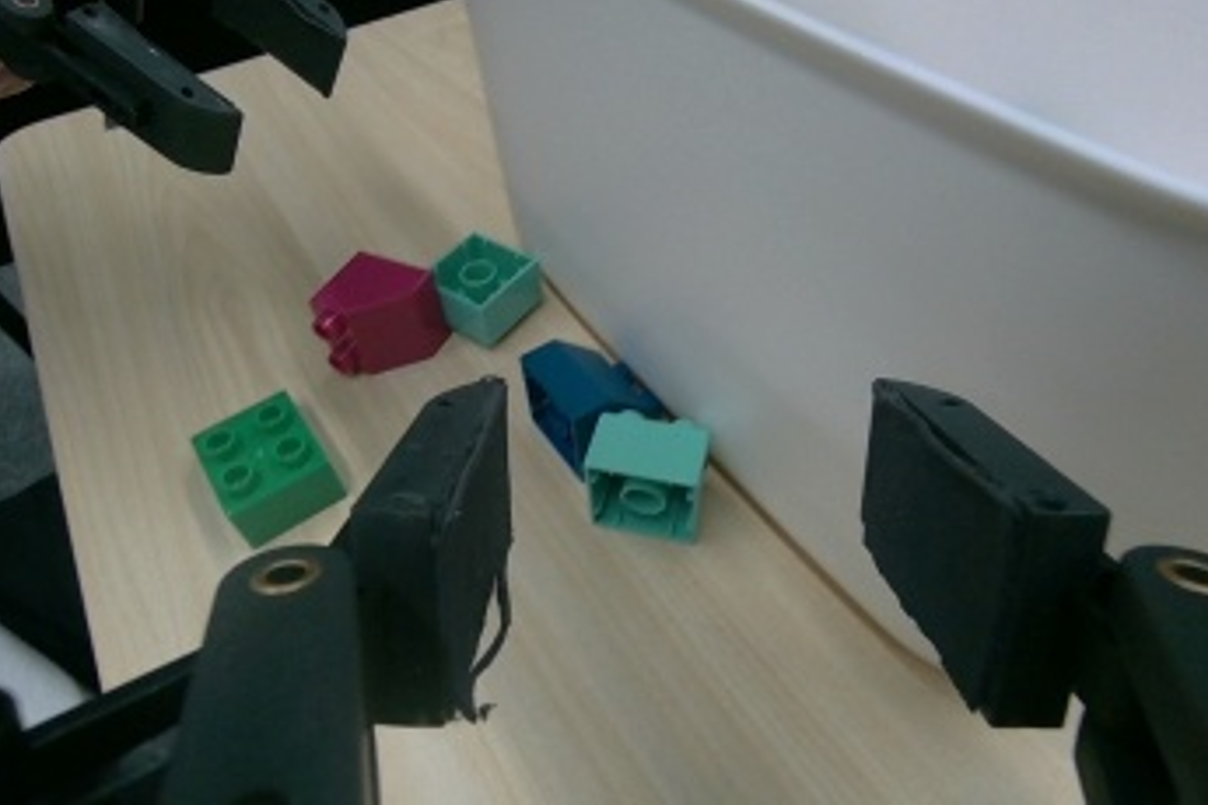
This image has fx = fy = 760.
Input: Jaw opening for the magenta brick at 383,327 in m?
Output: 0.040
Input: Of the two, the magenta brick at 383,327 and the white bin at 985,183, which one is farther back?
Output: magenta brick
